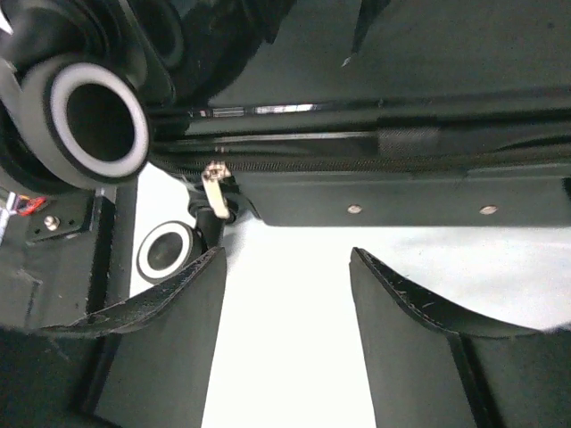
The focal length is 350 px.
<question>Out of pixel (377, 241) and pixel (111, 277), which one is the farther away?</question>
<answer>Pixel (111, 277)</answer>
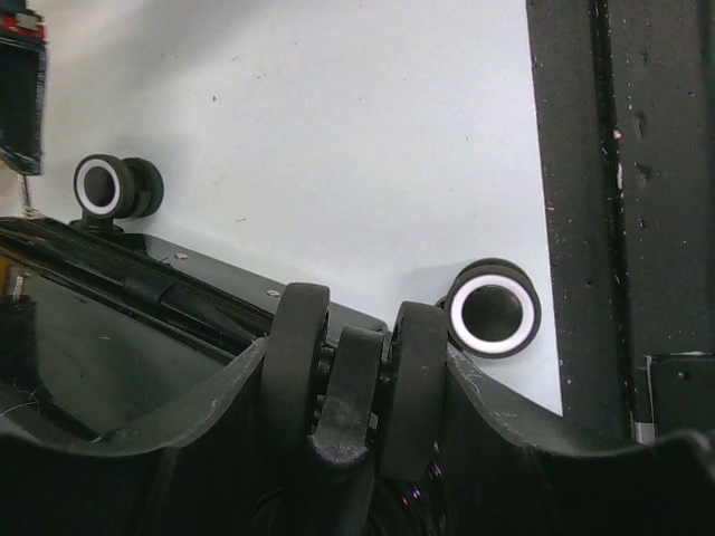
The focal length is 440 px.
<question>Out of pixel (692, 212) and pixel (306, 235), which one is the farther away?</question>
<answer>Pixel (306, 235)</answer>
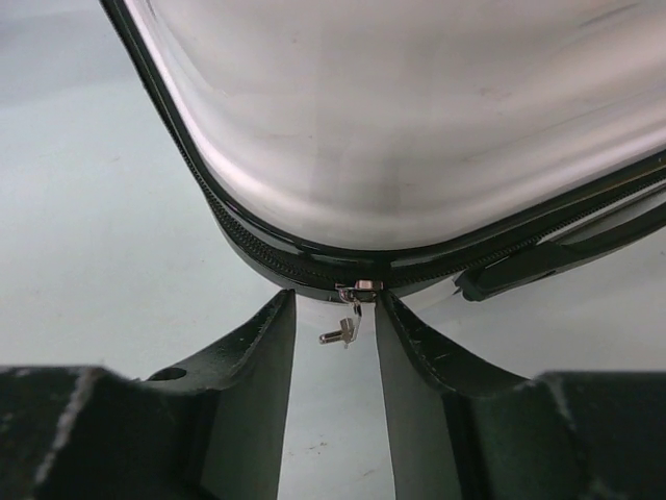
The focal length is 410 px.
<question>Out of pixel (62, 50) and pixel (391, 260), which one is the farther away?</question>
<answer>Pixel (62, 50)</answer>
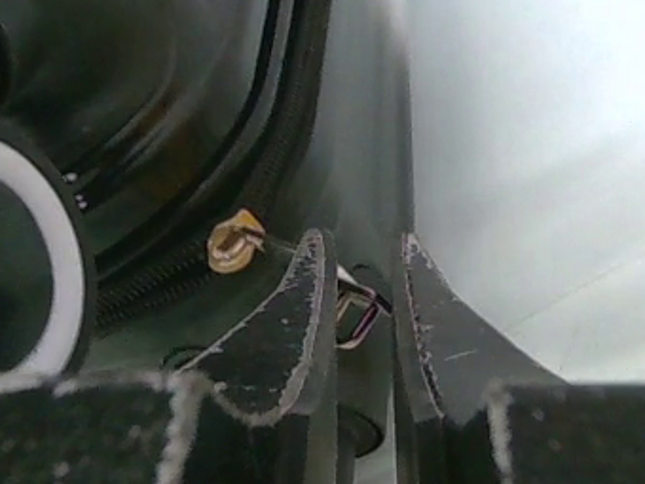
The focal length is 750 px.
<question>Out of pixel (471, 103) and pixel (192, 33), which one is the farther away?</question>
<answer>Pixel (471, 103)</answer>
